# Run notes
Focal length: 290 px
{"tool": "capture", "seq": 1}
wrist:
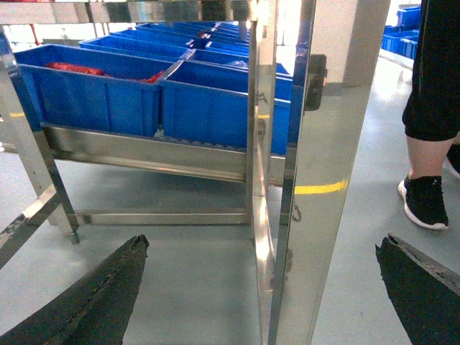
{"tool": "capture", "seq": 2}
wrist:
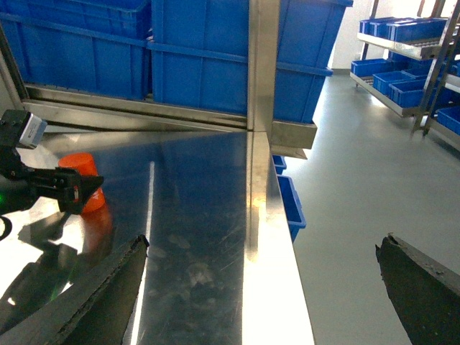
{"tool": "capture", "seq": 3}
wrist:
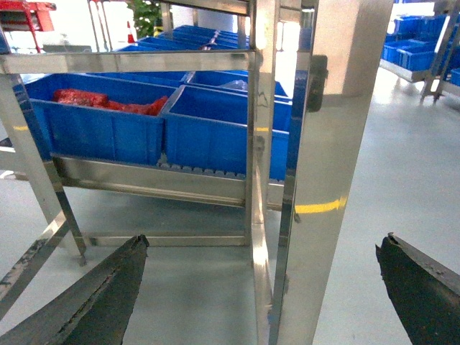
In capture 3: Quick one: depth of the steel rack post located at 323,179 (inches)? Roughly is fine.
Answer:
about 7 in
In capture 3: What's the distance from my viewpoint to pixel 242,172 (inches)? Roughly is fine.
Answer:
about 38 in
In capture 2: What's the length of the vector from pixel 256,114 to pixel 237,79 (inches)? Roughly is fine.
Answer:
about 5 in
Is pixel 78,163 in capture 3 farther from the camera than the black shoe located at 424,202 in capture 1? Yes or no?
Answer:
no
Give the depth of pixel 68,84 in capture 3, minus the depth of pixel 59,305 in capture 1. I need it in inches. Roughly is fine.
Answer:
41 in
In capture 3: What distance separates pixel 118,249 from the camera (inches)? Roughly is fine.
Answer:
about 4 in
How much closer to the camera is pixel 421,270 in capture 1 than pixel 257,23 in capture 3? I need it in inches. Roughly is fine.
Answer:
21 in
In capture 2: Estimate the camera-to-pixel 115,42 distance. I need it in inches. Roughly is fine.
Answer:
about 30 in
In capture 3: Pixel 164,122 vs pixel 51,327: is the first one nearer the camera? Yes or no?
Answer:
no
